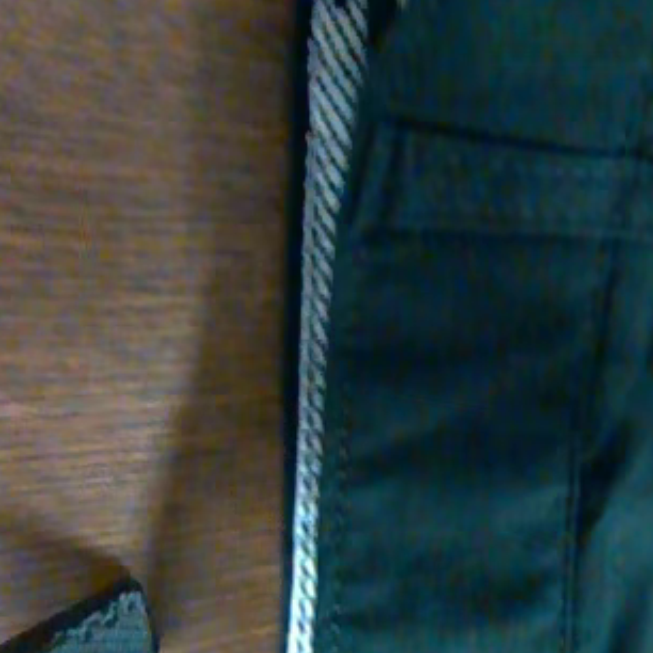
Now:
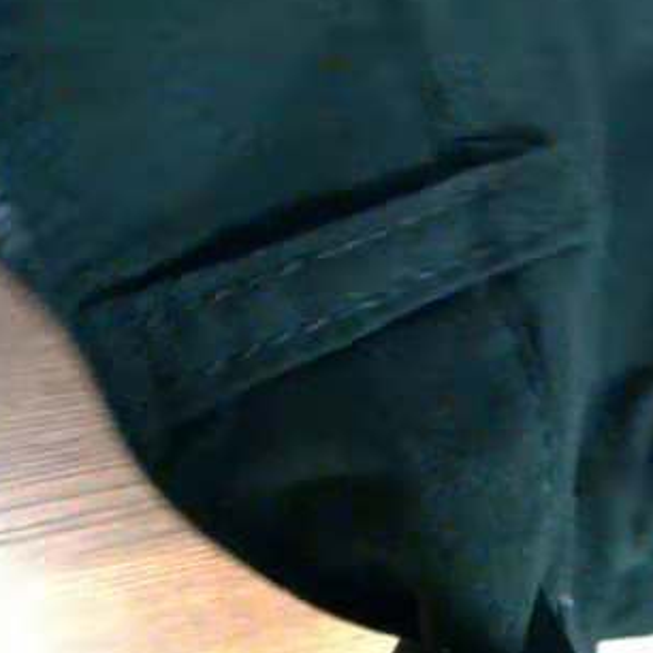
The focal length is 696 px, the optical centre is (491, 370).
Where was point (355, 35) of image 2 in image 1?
out of view
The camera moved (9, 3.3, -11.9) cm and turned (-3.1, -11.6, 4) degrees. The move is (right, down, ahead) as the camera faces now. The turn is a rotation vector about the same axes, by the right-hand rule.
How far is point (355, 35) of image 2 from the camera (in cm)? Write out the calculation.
In image 1: out of view, so can't triangulate
Estimated depth ≈ 22.3 cm
